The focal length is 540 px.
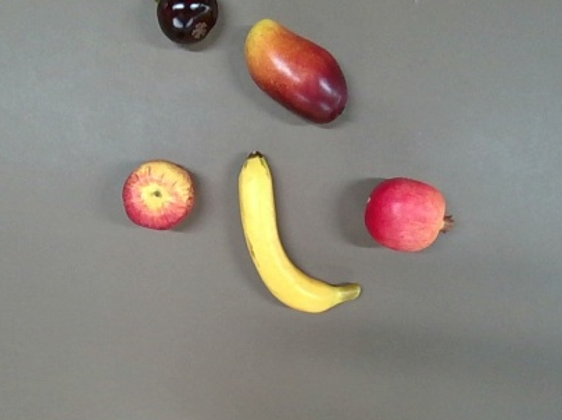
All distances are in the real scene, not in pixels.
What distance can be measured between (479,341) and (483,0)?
0.366 metres

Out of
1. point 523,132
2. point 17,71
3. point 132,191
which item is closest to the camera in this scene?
point 132,191

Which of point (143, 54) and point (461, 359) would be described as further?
point (461, 359)

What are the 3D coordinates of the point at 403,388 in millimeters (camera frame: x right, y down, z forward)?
(141, 208, 621)

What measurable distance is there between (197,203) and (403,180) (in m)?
0.217

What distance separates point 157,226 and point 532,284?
0.418 m

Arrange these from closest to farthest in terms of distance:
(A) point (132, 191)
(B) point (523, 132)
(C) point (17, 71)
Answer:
(A) point (132, 191) → (C) point (17, 71) → (B) point (523, 132)

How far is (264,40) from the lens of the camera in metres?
0.540

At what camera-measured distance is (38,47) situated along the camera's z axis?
56.8cm

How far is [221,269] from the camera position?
59.9cm

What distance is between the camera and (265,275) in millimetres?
567

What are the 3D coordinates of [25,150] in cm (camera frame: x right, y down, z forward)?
(-28.1, -6.6, 57.5)

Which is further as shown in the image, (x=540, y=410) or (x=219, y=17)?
(x=540, y=410)

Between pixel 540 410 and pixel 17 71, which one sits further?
pixel 540 410

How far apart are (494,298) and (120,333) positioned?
0.427m

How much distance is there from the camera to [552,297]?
622 mm

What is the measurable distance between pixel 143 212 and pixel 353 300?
253 mm

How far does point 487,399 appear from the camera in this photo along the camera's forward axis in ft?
2.058

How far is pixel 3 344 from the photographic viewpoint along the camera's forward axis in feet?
1.940

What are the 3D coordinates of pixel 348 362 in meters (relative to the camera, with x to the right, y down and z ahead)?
(0.078, 0.176, 0.615)

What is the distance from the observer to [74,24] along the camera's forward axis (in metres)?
0.569

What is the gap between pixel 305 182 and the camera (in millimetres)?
597

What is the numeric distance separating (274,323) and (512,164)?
1.022 feet
